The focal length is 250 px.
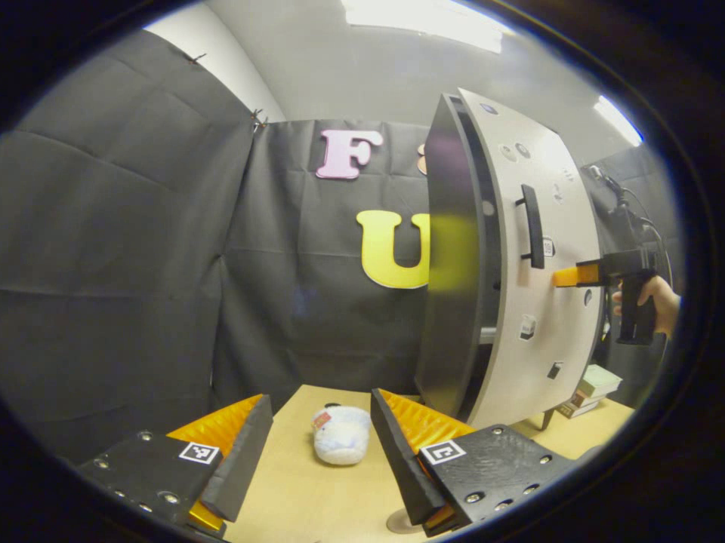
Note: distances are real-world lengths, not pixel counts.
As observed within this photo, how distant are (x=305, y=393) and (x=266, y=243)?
653mm

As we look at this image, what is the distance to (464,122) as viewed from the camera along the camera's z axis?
1.503ft

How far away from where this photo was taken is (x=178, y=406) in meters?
0.509

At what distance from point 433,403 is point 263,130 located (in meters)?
1.506

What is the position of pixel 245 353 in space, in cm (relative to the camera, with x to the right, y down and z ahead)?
(-44.4, 36.6, 80.5)

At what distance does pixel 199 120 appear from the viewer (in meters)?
0.616

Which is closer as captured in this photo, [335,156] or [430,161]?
[430,161]

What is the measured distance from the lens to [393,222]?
0.908 m

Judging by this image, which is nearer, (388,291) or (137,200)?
(137,200)

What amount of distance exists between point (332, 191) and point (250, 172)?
16.09 inches

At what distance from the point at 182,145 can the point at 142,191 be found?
278 mm

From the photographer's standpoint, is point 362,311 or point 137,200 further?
point 362,311

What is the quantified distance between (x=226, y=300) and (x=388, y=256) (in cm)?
64.3

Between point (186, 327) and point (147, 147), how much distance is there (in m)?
0.701

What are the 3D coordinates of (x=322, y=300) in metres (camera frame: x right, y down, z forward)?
(-0.143, 0.119, 0.849)

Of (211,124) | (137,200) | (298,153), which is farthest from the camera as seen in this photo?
(298,153)

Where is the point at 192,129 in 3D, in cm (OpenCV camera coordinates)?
(-61.1, -63.7, 59.5)

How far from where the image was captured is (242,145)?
0.923 metres

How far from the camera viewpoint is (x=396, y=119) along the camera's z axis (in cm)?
217.8

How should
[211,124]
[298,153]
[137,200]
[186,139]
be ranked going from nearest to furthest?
[137,200]
[186,139]
[211,124]
[298,153]

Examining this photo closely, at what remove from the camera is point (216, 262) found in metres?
0.798

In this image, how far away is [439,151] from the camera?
588 mm

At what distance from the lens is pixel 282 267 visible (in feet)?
2.812
